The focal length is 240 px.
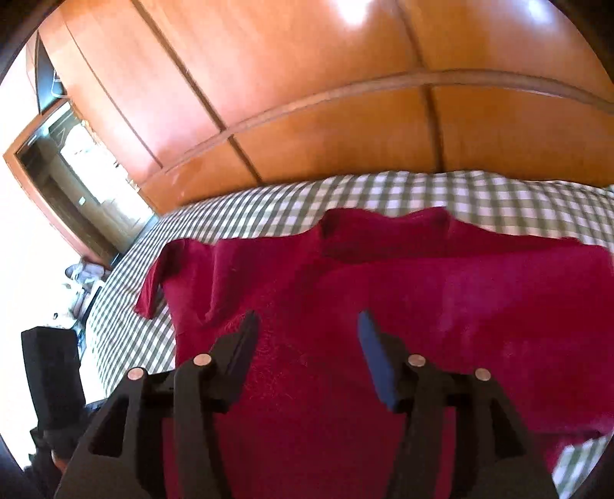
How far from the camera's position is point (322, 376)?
6.70 inches

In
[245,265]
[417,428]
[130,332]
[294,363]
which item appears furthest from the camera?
[130,332]

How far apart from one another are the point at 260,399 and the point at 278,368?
3.4 centimetres

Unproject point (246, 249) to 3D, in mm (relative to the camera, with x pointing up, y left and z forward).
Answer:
(9, 73, 297)

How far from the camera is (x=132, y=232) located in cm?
247.7

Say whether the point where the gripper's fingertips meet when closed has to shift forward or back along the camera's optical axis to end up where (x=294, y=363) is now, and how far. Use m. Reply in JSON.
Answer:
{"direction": "forward", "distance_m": 0.056}

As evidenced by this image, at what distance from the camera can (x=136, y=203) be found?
2335 millimetres

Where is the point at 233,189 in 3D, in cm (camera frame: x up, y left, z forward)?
(18.0, 18.4, 58.9)

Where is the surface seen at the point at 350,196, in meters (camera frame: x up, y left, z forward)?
(0.083, -0.065, 0.314)

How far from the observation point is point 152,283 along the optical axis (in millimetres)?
388

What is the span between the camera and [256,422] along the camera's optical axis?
0.162 meters

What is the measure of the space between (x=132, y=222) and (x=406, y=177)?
3.181 metres

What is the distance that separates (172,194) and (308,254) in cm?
75.9

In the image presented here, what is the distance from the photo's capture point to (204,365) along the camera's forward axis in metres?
0.071

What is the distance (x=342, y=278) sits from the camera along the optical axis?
0.699 feet

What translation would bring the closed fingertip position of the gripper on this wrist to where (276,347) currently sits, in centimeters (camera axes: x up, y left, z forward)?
(-4.5, 2.5, 7.1)

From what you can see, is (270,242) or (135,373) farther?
(270,242)

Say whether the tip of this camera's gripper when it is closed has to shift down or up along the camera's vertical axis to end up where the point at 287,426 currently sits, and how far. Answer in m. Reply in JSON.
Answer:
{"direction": "down", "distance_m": 0.098}

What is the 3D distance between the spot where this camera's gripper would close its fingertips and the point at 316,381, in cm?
7.5

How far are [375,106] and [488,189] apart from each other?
0.192 metres

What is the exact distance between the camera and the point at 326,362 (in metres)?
0.176

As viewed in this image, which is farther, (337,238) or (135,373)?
(337,238)

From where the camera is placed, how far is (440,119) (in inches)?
9.57

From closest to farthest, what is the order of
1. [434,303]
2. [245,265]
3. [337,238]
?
[434,303] < [337,238] < [245,265]

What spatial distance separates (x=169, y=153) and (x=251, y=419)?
71.2cm

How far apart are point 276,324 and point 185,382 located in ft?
0.515

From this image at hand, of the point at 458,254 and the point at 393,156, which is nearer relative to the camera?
the point at 458,254
